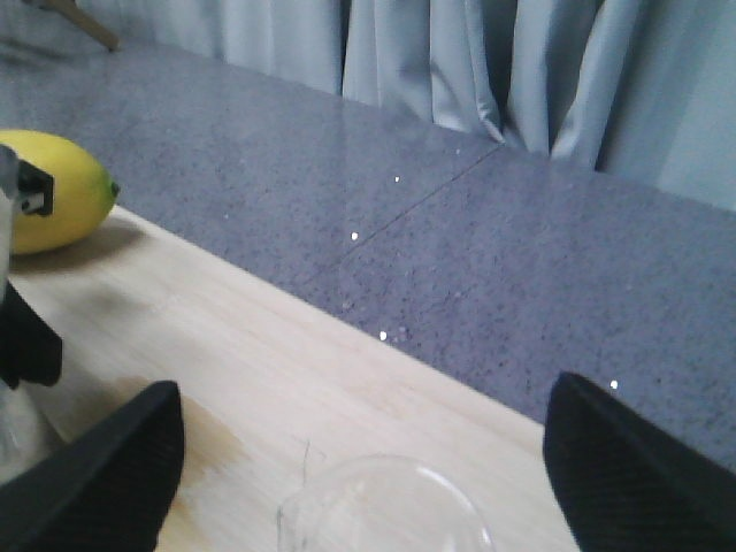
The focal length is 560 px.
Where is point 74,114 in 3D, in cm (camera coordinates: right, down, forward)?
(-28.5, -14.3, 54.3)

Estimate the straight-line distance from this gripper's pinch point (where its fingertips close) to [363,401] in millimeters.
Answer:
126

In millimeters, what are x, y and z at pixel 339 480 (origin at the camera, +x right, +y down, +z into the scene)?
(-12, 80, 209)

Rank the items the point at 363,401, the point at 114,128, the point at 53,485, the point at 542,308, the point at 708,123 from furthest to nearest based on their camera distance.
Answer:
the point at 114,128 → the point at 708,123 → the point at 542,308 → the point at 363,401 → the point at 53,485

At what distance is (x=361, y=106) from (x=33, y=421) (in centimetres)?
48.4

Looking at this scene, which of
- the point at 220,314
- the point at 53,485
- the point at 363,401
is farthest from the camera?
the point at 220,314

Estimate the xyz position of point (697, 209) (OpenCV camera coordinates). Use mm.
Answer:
(258, -43, 451)

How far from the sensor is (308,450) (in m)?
0.219

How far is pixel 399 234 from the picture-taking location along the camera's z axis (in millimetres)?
395

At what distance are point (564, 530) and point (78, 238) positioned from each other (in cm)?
27.7

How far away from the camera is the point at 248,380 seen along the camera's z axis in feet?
0.812

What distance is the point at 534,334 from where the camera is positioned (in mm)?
315

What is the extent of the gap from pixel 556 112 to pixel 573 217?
12.9cm

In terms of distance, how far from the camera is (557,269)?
0.369m

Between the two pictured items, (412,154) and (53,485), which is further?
(412,154)

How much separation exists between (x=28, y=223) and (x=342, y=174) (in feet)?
0.797

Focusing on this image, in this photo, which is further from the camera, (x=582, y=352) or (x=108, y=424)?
(x=582, y=352)

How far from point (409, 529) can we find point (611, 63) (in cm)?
40.3

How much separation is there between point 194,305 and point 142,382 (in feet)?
0.178

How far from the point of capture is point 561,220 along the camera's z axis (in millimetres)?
427

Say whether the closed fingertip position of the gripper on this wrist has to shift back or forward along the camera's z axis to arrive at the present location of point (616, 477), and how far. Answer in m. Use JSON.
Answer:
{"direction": "back", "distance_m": 0.028}

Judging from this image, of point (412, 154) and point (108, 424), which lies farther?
point (412, 154)

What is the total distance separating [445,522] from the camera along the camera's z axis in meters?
0.198

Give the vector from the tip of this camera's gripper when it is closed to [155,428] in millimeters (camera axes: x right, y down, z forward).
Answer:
(-38, -4, -20)

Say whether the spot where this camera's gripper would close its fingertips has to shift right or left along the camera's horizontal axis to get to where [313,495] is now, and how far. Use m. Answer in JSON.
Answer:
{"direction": "left", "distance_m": 0.022}

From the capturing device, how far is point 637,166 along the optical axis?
0.511m

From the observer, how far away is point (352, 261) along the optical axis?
0.362 metres
